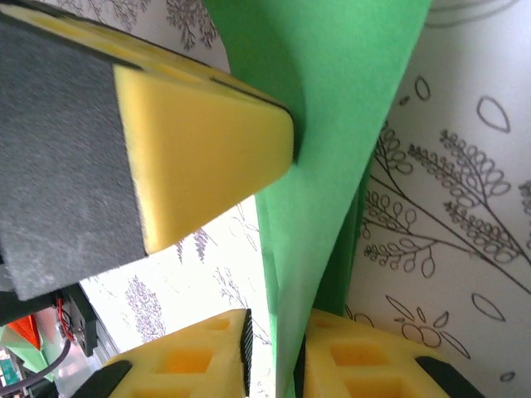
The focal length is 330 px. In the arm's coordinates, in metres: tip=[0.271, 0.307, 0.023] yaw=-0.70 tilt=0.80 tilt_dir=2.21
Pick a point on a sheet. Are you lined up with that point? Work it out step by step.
Sheet: at (332, 99)
Where the gripper would land if lowered straight down: (276, 318)
Gap right in the image ~ 0.014 m
Gap up in the image ~ 0.061 m
Image right, in the arm's axes = (cos(yaw), sin(yaw)) = (cos(-0.70), sin(-0.70)) = (0.765, -0.644)
Image up, in the arm's axes = (-sin(yaw), cos(yaw)) = (0.644, 0.765)
Move = gap right * image right + gap up * image up = 0.014 * (0.765, -0.644) + 0.061 * (0.644, 0.765) = (0.050, 0.038) m
New position = tip + move = (0.271, 0.307) + (0.050, 0.038) = (0.321, 0.345) m
Distance to move = sqrt(0.050**2 + 0.038**2) = 0.063 m
Lined up (within 0.02 m)? 0.063 >= 0.02, so no
